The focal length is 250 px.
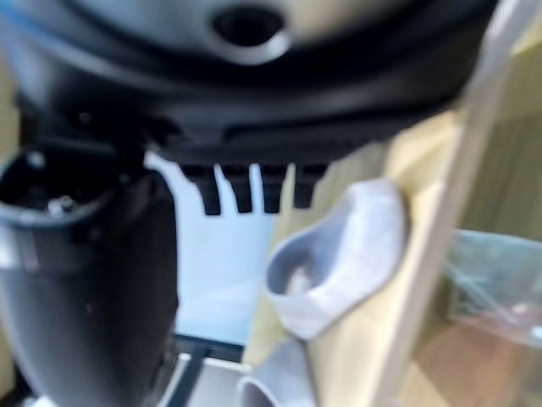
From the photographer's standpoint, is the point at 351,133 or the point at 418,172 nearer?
the point at 351,133

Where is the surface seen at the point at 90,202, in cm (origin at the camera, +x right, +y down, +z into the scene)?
(-4.5, -0.2, 6.3)

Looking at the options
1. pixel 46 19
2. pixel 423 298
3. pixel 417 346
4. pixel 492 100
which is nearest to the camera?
pixel 46 19

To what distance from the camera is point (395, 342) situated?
0.532ft

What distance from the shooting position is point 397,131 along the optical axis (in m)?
0.064

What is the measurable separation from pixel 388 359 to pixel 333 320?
56 millimetres

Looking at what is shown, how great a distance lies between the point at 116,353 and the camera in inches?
2.86

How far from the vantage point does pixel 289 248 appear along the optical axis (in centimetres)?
26.2

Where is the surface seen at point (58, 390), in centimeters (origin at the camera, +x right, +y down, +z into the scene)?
(-6.3, 5.3, 7.2)

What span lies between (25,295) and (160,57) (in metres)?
0.064

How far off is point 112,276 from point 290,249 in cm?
20.8

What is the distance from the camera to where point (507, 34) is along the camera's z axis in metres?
0.097

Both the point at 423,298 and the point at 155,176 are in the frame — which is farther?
the point at 423,298

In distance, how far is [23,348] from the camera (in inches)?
2.58

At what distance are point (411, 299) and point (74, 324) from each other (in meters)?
0.169

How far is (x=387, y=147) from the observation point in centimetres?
19.8

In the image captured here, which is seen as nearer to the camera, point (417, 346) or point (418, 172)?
point (418, 172)

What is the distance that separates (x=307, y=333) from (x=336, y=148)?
20.9cm

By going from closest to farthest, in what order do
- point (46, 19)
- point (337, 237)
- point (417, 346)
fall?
1. point (46, 19)
2. point (337, 237)
3. point (417, 346)

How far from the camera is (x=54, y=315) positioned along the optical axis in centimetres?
6.3

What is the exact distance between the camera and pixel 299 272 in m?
0.270

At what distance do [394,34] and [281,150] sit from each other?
36 mm

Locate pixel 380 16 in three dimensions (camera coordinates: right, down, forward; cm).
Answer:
(1.9, -3.3, 4.4)
